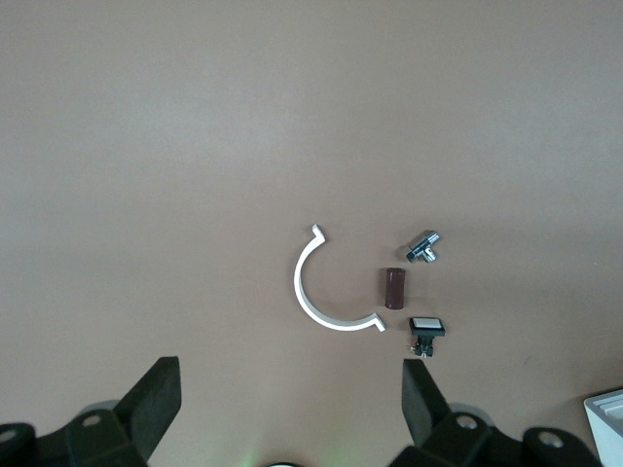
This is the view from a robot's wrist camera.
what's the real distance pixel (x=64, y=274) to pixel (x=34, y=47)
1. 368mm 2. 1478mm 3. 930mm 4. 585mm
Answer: 1
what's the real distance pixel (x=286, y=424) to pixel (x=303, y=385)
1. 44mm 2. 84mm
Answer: 2
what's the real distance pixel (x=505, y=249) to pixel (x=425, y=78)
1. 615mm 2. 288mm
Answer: 2
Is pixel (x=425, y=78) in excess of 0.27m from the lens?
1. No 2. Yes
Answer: 2
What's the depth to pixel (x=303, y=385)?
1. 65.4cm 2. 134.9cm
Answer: 1
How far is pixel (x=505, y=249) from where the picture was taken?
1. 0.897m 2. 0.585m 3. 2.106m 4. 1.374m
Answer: 2
